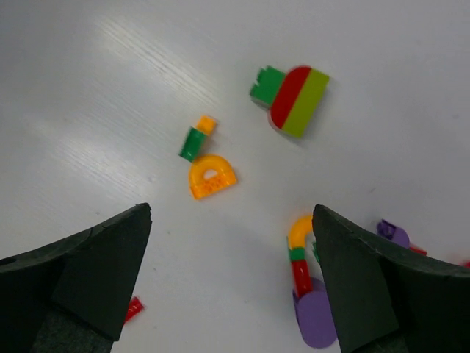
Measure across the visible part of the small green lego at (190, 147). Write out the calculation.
Actual size ≈ 3.1 cm
Endpoints: (185, 158), (199, 130)
Size in the image = √((199 − 185)² + (158 − 130)²) = 31 px
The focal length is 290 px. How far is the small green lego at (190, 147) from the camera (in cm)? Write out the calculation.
Depth = focal length × actual size ÷ size in the image = 290 × 3.1 ÷ 31 = 29.0 cm
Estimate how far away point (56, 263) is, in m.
0.08
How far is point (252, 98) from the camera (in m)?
0.28
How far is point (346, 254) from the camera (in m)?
0.10
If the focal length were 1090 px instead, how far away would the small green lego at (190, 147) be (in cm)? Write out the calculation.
Depth = focal length × actual size ÷ size in the image = 1090 × 3.1 ÷ 31 = 109.0 cm
